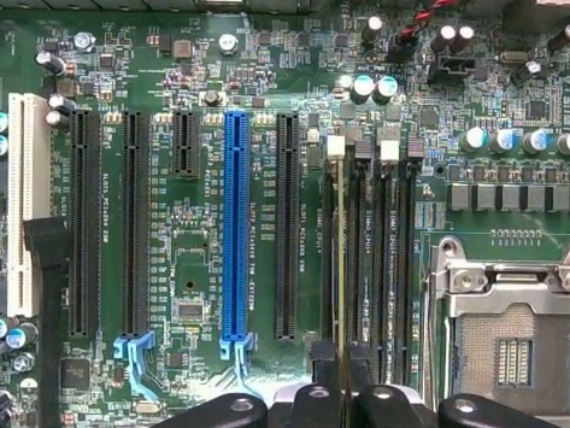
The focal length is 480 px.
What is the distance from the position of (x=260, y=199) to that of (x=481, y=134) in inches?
3.67

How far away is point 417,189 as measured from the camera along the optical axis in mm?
195

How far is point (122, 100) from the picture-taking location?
0.653 feet

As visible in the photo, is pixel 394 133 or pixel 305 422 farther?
pixel 394 133

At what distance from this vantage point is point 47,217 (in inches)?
7.17

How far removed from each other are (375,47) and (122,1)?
103 mm

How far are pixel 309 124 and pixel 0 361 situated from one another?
0.16 meters

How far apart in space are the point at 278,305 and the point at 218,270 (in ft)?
0.10

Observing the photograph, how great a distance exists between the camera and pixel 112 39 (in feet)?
0.65

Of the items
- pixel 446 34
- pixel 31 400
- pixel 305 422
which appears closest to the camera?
pixel 305 422

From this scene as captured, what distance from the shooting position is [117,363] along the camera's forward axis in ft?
0.66

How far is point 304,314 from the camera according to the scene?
0.648 feet

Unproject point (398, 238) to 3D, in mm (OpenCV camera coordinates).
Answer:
(47, 10, 194)

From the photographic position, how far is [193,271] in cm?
19.9

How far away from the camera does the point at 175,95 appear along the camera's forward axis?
0.20 metres

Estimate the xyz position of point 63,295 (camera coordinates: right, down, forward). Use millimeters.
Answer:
(-92, 34, 201)

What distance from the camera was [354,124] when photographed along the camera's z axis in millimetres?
195

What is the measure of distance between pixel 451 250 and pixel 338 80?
3.36 inches

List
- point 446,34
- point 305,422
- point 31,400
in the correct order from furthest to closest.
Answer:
point 31,400, point 446,34, point 305,422

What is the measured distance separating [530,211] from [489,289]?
38 millimetres

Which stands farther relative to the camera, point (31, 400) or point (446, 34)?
point (31, 400)

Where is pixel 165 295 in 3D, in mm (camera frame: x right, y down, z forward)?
(-49, 34, 200)
